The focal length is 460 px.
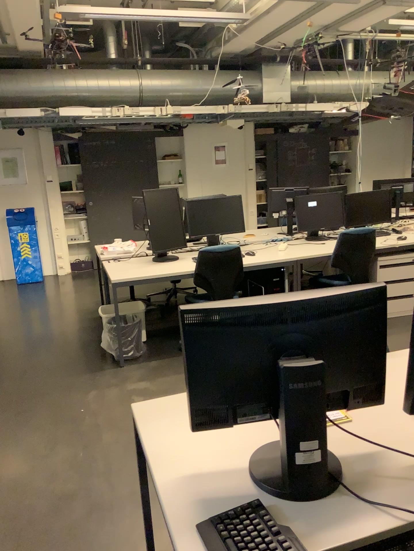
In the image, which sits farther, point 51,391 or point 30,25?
point 30,25

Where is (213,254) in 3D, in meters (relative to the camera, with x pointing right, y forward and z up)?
(0.06, 3.58, 0.12)

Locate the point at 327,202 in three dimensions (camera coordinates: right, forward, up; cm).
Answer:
(124, 468, 69)

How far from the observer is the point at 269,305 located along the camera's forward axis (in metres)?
1.17

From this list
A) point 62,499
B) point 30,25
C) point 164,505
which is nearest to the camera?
point 164,505

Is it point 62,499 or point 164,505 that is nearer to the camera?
point 164,505

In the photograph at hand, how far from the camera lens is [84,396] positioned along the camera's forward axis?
10.5 feet

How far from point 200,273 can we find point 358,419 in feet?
7.29

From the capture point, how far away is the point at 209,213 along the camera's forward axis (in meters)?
4.36

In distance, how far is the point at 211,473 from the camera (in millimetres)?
1236

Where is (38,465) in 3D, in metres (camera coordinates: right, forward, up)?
(-0.91, 2.49, -1.07)

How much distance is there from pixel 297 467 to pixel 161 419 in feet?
1.77

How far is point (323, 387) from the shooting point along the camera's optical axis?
1.23 metres

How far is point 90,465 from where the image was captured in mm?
2465

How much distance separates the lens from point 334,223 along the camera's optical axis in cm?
468

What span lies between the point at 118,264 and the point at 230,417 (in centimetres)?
292

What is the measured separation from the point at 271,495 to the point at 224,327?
0.44 meters

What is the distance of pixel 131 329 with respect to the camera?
12.1 ft

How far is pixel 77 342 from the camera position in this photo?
166 inches

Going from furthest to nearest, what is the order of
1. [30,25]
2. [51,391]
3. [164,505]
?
1. [30,25]
2. [51,391]
3. [164,505]

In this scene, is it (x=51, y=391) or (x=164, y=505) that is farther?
(x=51, y=391)

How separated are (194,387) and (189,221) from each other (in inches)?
138

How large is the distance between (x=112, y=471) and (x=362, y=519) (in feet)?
5.44
